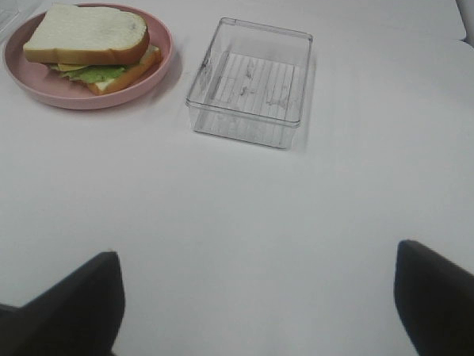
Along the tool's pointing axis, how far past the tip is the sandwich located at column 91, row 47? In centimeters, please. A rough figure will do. 39 centimeters
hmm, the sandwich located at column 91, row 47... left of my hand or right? left
